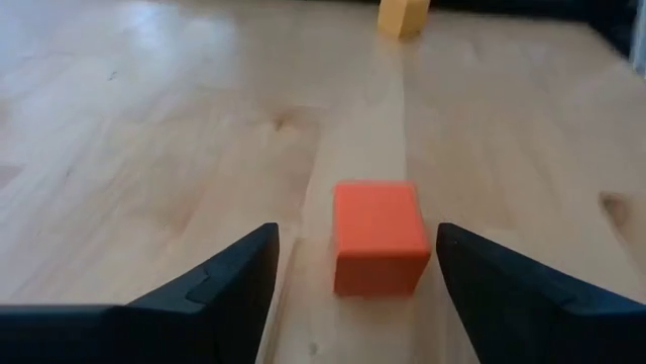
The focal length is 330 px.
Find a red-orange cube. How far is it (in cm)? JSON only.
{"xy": [379, 239], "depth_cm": 9.5}
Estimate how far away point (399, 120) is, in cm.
19.7
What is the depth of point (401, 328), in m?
0.11
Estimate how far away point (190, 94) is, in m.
0.21
